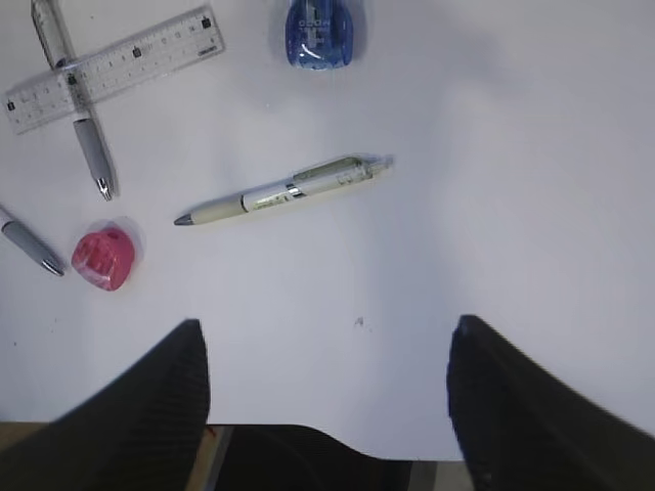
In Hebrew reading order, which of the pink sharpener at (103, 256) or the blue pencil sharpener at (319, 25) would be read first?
The blue pencil sharpener.
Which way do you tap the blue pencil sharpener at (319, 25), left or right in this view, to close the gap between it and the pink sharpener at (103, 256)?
Left.
